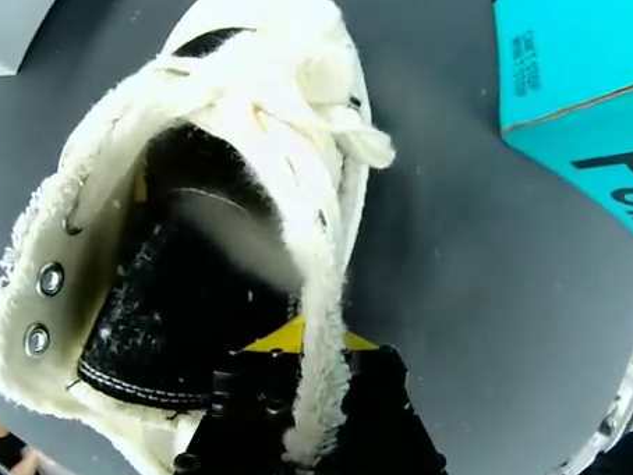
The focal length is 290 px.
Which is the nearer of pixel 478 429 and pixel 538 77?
pixel 538 77

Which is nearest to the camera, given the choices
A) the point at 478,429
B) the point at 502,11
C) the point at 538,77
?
the point at 538,77

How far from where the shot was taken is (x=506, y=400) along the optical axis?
174 mm

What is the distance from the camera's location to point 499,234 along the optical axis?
6.23 inches

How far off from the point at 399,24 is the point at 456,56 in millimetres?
42

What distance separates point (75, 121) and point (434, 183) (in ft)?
0.694

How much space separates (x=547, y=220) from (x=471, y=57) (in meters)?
0.125

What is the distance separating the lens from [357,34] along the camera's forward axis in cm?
13.8

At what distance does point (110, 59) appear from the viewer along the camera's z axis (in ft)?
0.395

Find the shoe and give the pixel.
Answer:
[174,290]

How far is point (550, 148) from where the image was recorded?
135 millimetres

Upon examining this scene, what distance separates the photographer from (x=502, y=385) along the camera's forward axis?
171 mm

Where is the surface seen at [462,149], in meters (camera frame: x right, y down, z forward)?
(0.085, -0.049, 0.151)

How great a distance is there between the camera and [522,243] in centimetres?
16.2

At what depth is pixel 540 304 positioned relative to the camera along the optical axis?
0.169 m

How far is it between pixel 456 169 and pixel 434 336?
97 mm

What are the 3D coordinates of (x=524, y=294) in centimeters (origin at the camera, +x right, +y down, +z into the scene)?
(14.4, 4.3, 16.6)

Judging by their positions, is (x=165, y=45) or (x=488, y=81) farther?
(x=488, y=81)
